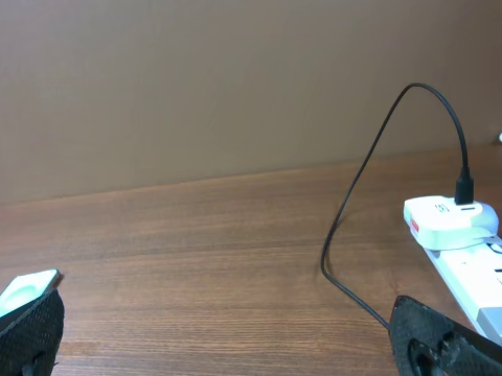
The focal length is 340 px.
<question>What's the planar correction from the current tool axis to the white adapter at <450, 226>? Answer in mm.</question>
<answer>Aligning the claw with the white adapter at <450, 226> in the gripper's own frame takes 205 mm to the right and 90 mm down.</answer>
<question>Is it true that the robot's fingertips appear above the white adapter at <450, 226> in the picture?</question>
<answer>No.</answer>
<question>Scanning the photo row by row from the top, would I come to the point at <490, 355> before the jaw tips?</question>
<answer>No.</answer>
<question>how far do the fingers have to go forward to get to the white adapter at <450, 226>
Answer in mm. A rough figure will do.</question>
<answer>To be level with the white adapter at <450, 226>, the gripper must still advance 197 mm.</answer>
